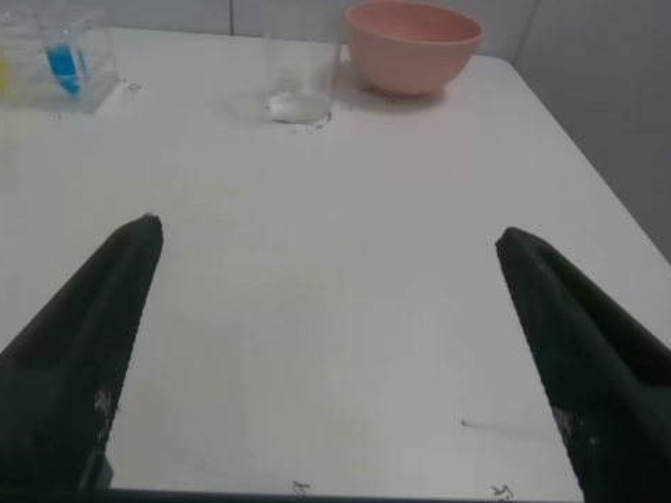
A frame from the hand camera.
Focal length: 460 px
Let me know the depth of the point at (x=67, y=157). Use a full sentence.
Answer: Along the camera's viewing axis, the point at (x=67, y=157) is 0.368 metres out.
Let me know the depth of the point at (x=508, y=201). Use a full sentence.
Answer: Along the camera's viewing axis, the point at (x=508, y=201) is 0.390 metres out.
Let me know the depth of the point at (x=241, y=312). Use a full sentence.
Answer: Along the camera's viewing axis, the point at (x=241, y=312) is 0.268 metres out.
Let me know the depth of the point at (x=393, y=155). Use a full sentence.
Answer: Along the camera's viewing axis, the point at (x=393, y=155) is 0.427 metres out.
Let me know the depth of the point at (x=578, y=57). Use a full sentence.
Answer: Along the camera's viewing axis, the point at (x=578, y=57) is 0.663 metres out.
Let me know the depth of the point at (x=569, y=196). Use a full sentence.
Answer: Along the camera's viewing axis, the point at (x=569, y=196) is 0.408 metres out.
